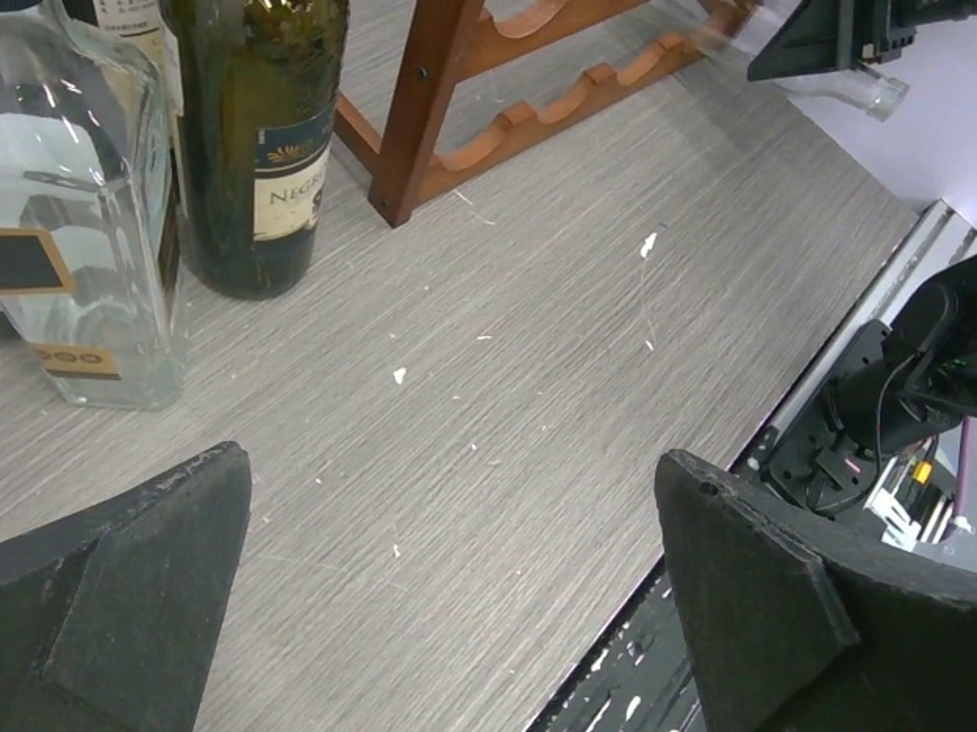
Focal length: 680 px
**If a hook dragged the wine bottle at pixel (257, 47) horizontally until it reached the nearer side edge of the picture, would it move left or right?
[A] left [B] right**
A

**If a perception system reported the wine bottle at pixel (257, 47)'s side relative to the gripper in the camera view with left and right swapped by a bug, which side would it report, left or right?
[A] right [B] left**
A

